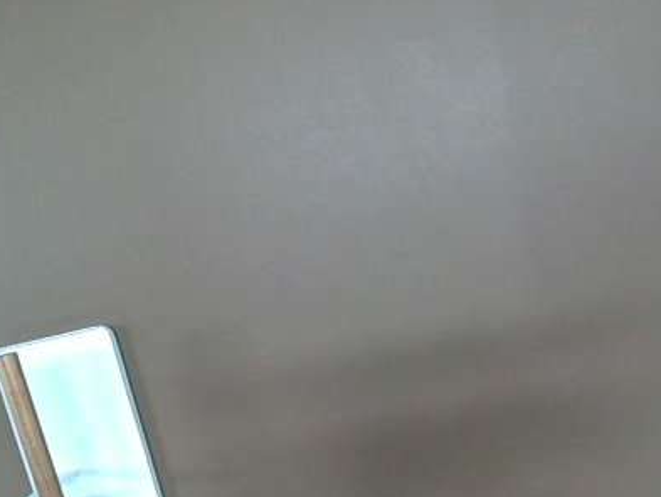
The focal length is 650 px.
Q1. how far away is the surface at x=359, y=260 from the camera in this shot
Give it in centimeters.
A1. Measured from the camera, the surface at x=359, y=260 is 53.1cm away.

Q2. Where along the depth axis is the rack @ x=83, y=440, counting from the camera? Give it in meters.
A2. The range from the camera to the rack @ x=83, y=440 is 0.578m.

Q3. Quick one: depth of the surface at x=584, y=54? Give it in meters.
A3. The surface at x=584, y=54 sits 0.491m from the camera.

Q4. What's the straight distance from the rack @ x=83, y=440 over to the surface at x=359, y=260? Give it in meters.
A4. The vector from the rack @ x=83, y=440 to the surface at x=359, y=260 has a length of 0.286m.

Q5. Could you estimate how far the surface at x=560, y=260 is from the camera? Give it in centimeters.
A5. The estimated depth of the surface at x=560, y=260 from the camera is 50.5cm.

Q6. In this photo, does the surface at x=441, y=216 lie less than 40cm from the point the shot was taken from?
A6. no

